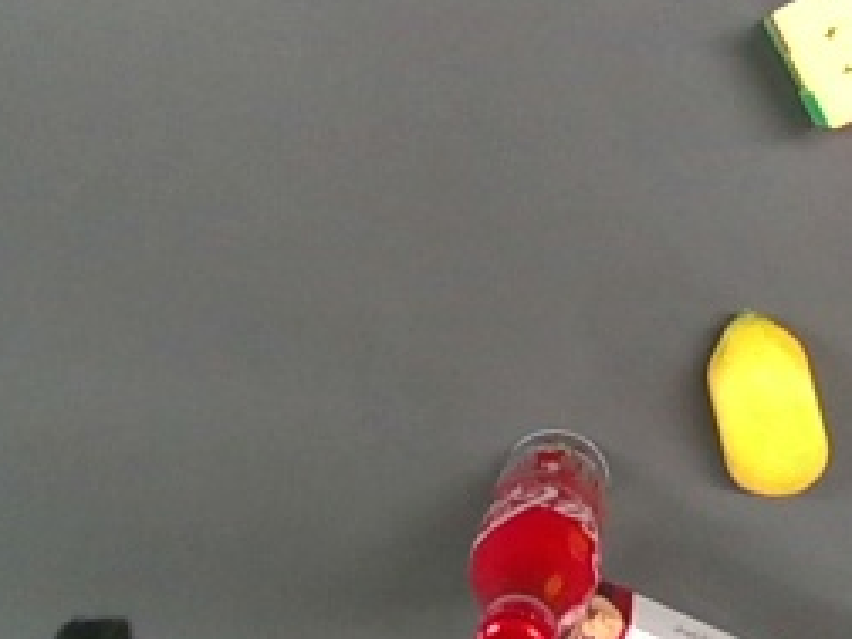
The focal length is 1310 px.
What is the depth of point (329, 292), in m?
0.626
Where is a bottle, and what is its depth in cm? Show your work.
Position in the image: (539, 546)
Opposite edges: (471, 556), (599, 566)
Size in pixels = √((599 - 471)² + (566 - 556)²) = 128 px
True size ≈ 5.1 cm
Distance = focal length × true size / size in pixels = 1310 × 5.1 / 128 = 52.2 cm
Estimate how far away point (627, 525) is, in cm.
63.2
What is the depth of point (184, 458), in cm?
63.6
